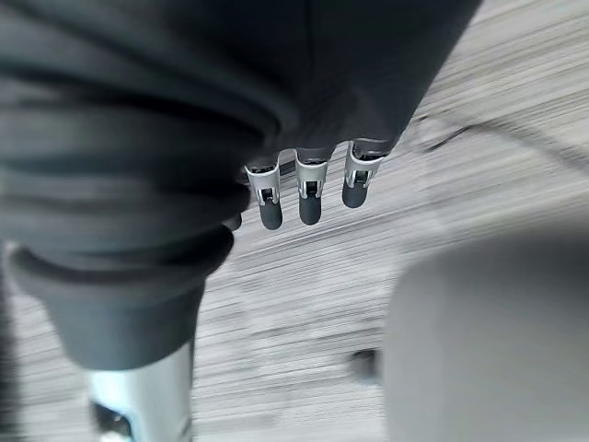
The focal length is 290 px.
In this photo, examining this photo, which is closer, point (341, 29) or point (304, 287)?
point (341, 29)

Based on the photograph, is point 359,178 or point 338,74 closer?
point 338,74

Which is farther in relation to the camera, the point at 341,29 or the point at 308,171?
the point at 308,171

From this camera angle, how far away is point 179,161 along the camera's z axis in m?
0.051

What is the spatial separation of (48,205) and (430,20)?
6.8 centimetres

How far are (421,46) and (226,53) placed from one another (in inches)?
1.32

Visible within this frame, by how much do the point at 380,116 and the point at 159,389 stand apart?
0.309 ft

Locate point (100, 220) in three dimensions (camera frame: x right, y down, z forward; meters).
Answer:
(-0.029, -0.002, 0.047)

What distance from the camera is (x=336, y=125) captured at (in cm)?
7.3

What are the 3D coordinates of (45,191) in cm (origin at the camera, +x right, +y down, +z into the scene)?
(-3.7, -0.7, 4.5)

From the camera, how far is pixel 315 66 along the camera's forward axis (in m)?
0.052

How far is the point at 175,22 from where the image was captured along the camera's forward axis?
40 mm

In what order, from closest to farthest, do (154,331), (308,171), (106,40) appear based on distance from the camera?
(106,40) → (154,331) → (308,171)

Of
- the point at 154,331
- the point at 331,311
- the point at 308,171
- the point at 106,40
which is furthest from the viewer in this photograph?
the point at 331,311

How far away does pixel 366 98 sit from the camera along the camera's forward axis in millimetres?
62

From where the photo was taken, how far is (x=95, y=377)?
2.63 inches

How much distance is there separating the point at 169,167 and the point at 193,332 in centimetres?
4.6

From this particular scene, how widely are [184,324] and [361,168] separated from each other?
108mm

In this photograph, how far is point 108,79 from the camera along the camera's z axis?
0.138ft

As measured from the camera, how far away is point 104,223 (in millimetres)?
47

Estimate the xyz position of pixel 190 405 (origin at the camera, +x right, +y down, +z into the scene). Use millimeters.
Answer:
(-34, 65, 110)

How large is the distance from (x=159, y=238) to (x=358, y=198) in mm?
148

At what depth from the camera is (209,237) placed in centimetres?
6.4
